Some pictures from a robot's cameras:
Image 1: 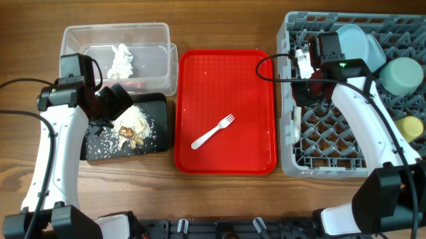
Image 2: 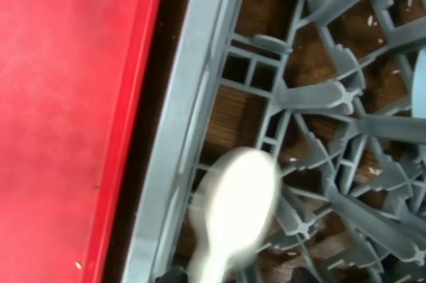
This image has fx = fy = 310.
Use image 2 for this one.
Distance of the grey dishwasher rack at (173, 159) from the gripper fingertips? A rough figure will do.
about 0.05 metres

